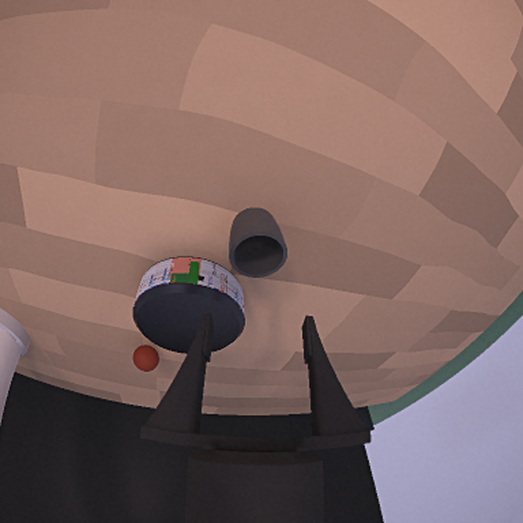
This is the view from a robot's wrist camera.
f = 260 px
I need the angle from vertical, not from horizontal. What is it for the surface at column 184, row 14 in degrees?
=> 90
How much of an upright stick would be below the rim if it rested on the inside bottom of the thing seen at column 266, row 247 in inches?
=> 1.0
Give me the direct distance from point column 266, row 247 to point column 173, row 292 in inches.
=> 2.7
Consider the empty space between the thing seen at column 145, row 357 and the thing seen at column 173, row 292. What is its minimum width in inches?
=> 1.9
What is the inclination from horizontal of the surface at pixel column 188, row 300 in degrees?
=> 1
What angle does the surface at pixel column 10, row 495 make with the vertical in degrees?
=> 0
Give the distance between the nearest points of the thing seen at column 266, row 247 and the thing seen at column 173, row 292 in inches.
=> 0.8
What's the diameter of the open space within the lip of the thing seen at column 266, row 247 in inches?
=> 1.1
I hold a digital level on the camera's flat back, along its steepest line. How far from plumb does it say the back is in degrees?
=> 49
